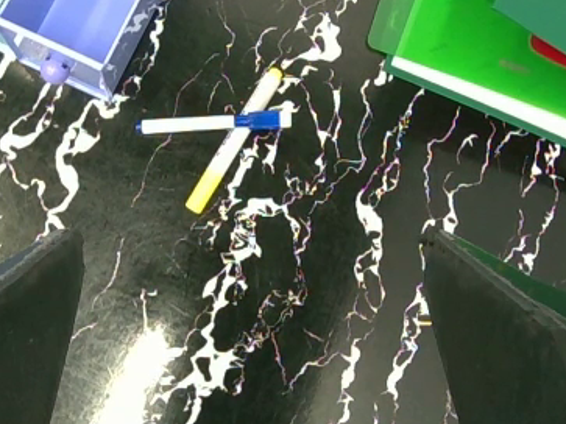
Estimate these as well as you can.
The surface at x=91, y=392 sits 417mm from the camera.
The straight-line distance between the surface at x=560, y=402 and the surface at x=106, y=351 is 377mm.
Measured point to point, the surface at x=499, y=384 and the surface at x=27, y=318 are 86mm apart.
